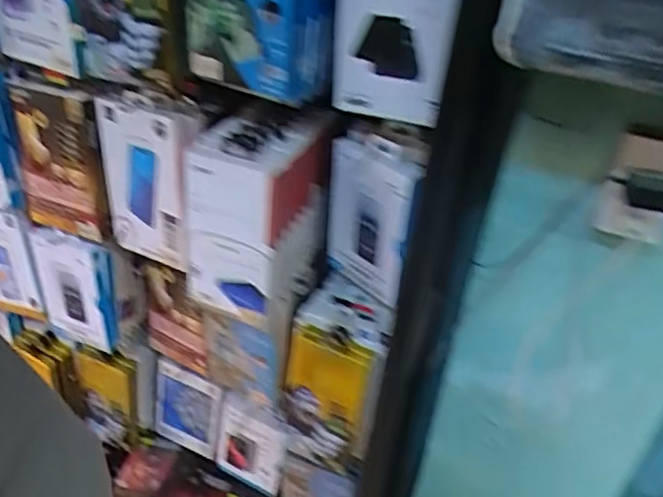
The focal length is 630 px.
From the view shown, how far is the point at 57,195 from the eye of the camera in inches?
36.17

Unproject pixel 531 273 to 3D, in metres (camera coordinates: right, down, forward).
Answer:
(0.248, 0.032, 0.787)

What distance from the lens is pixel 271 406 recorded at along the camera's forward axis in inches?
39.67

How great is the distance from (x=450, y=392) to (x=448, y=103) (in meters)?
0.514

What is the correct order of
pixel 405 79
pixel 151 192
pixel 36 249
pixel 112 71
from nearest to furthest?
pixel 405 79, pixel 112 71, pixel 151 192, pixel 36 249

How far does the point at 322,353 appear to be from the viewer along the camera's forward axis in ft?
2.792

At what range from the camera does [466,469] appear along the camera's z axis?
3.435 feet

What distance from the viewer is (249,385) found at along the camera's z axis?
983mm

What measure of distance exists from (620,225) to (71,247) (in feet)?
2.496

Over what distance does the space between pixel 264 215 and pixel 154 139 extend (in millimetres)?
178

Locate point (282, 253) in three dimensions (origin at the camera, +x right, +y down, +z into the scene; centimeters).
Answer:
(-6.3, 0.6, 81.8)

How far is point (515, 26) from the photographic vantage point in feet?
1.807

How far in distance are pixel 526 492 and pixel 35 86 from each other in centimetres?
94.7

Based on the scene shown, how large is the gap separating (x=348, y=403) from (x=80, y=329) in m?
0.473

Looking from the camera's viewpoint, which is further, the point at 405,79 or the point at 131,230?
the point at 131,230

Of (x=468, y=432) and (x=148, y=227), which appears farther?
(x=468, y=432)

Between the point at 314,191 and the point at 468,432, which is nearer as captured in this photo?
the point at 314,191

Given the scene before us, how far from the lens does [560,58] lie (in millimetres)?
540

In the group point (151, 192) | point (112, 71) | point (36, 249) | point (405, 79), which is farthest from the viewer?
point (36, 249)

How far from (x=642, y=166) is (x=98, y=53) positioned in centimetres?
63.3

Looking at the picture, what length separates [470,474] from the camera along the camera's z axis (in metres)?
1.048

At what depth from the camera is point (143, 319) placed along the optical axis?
3.791 feet

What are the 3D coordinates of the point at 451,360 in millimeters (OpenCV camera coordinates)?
(177, 165, 937)
